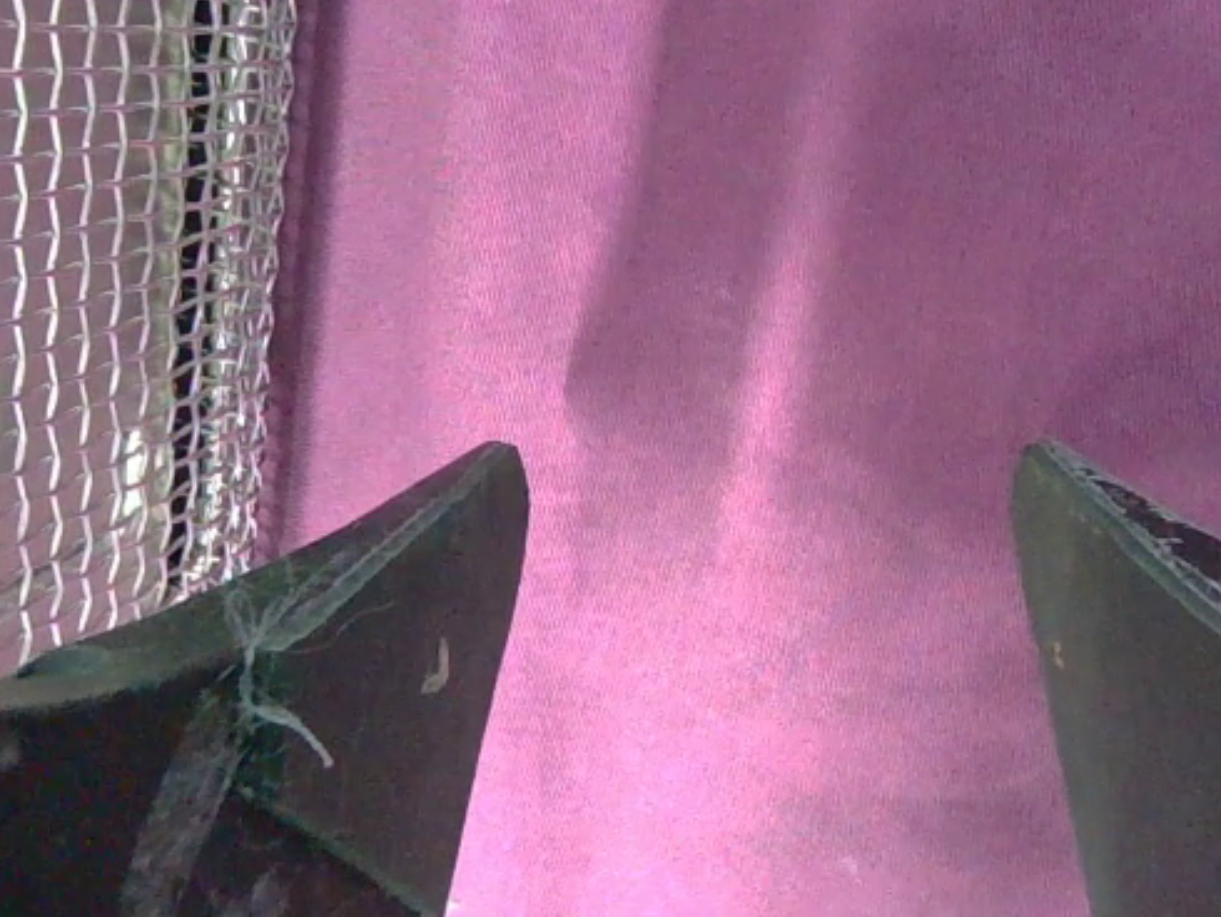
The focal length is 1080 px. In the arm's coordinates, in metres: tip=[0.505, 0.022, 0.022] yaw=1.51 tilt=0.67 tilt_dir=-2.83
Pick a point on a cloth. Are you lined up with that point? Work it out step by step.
Cloth: at (1154, 93)
Spot straight below the gripper: (794, 429)
Gap right in the picture ≈ 0.048 m
Gap up in the picture ≈ 0.050 m
Picture right, in the arm's axes = (cos(yaw), sin(yaw)) = (cos(1.51), sin(1.51)) = (0.061, 0.998)
Picture up, in the arm's axes = (-sin(yaw), cos(yaw)) = (-0.998, 0.061)
Move = gap right × picture right + gap up × picture up = 0.048 × (0.061, 0.998) + 0.050 × (-0.998, 0.061) = (-0.047, 0.051) m
Goal = tip + move = (0.505, 0.022) + (-0.047, 0.051) = (0.458, 0.073) m
Length of the move = √((-0.047)² + 0.051²) = 0.069 m
Lined up (within 0.02 m)? 0.069 ≥ 0.02, so no
